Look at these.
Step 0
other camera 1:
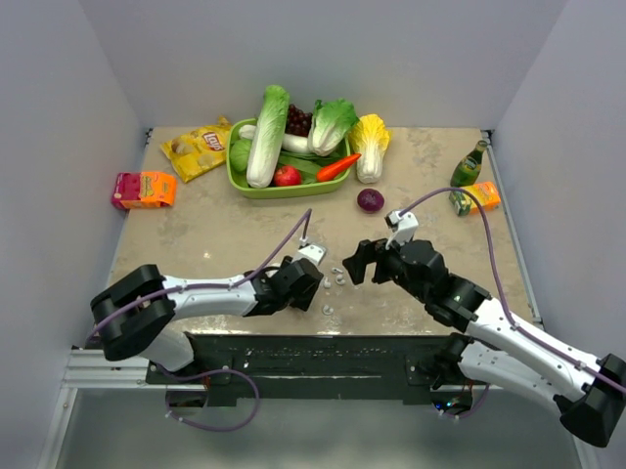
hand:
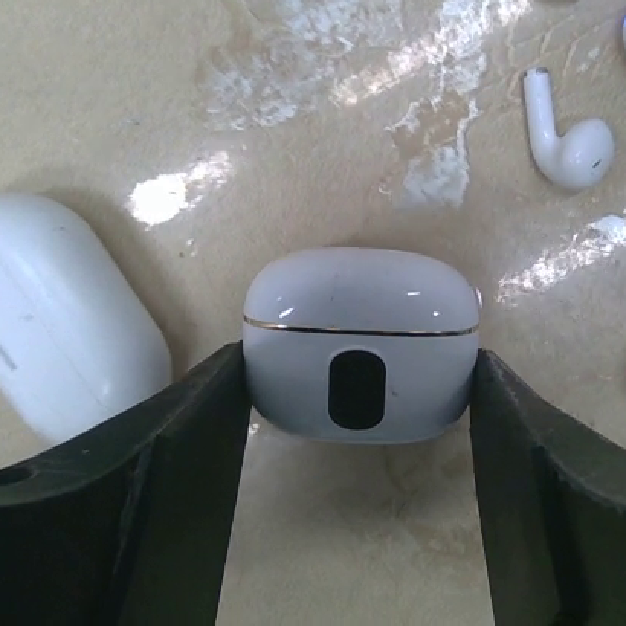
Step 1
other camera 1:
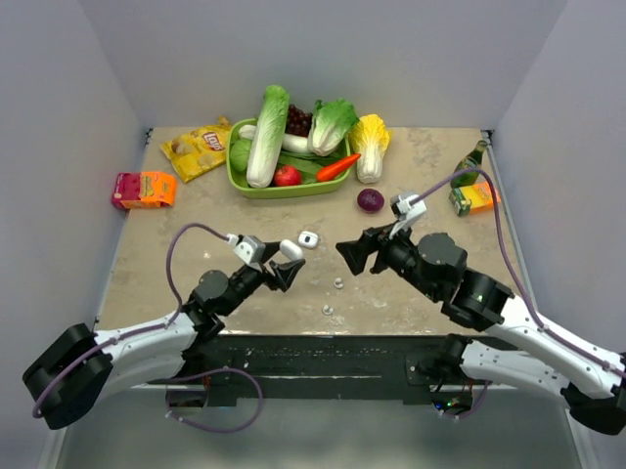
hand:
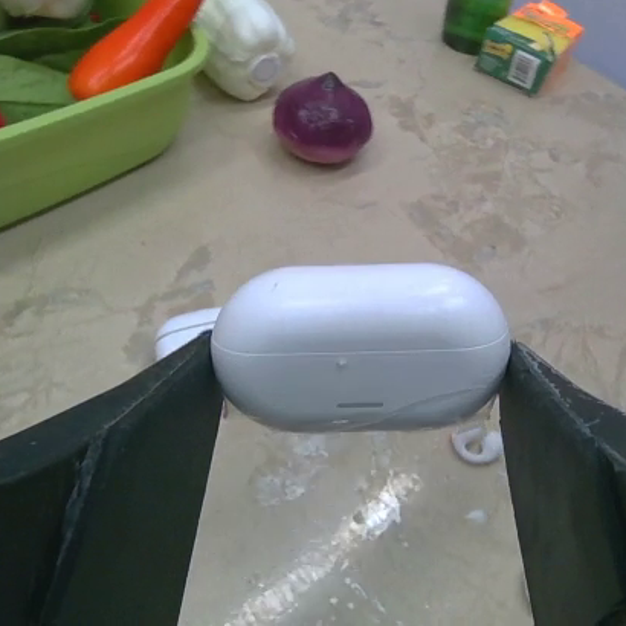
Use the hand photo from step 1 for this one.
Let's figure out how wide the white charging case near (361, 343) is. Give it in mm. 35 millimeters
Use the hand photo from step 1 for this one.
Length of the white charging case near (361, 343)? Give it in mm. 64 millimeters
